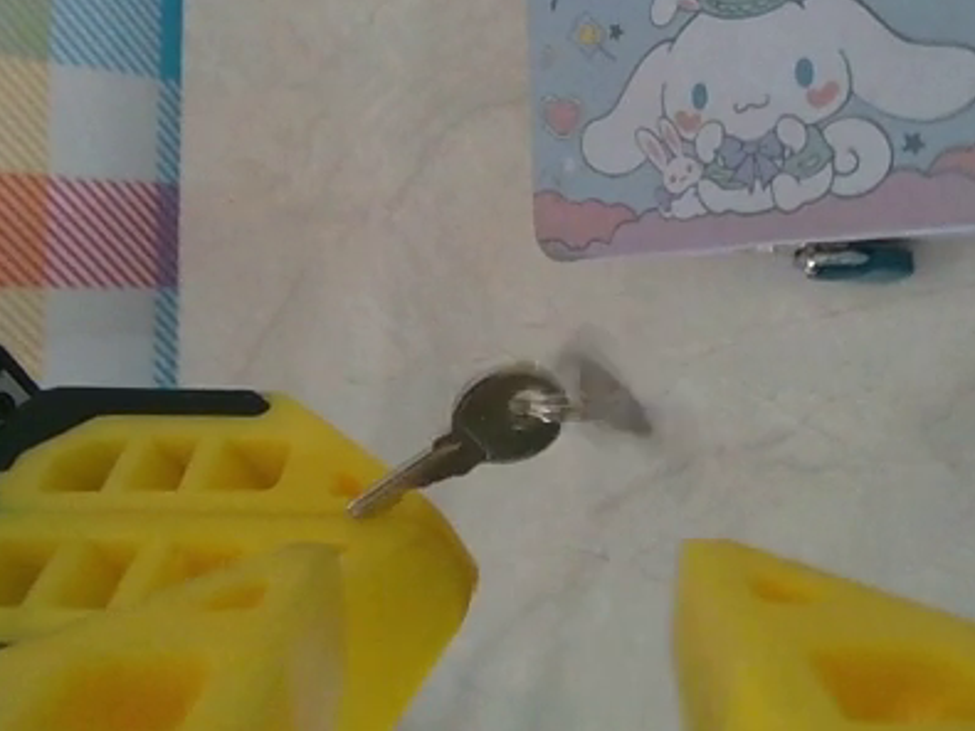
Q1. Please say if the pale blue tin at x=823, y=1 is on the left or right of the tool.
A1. Right

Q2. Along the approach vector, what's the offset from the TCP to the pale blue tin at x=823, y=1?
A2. 7.5 inches

